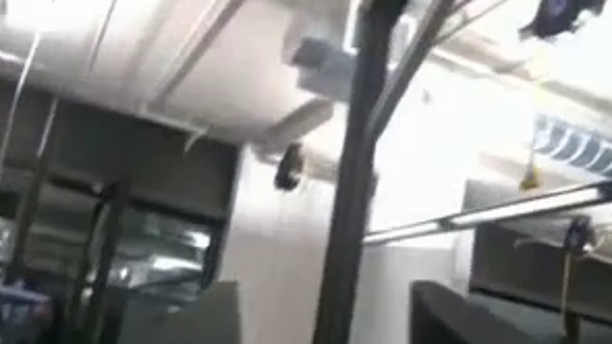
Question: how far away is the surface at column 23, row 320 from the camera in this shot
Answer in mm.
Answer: about 3029 mm

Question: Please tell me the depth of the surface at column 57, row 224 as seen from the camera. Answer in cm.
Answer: about 430.1 cm

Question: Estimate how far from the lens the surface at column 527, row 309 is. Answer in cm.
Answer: about 512.0 cm

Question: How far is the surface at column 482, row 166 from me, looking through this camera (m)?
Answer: about 4.114 m

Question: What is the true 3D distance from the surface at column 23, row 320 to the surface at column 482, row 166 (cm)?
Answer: about 270.2 cm

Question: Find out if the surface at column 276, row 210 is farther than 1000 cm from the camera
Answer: nope

